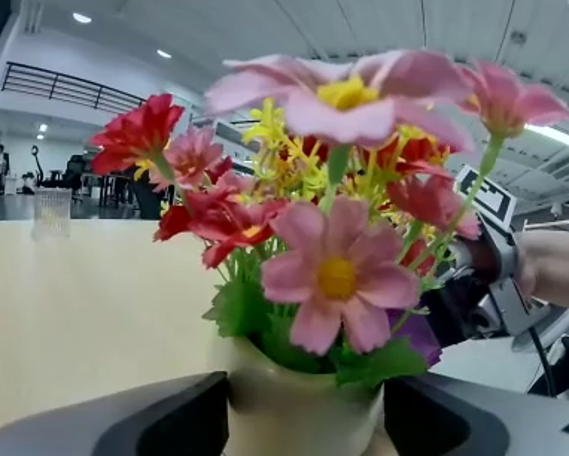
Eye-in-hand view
Give the depth of the point at 484,270 relative to the camera.
[a] 2.4 cm
[b] 4.5 cm
[c] 15.2 cm
[d] 8.2 cm
c

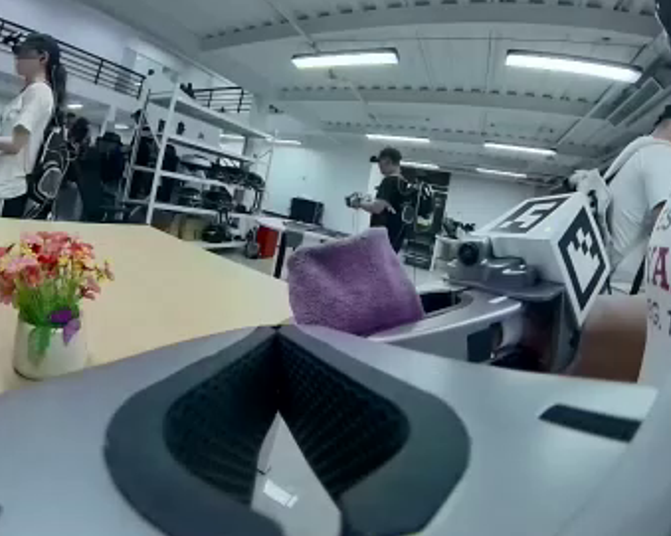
Give the depth of the point at 86,357 relative to the camera.
[a] 36.3 cm
[b] 96.7 cm
[c] 59.2 cm
a

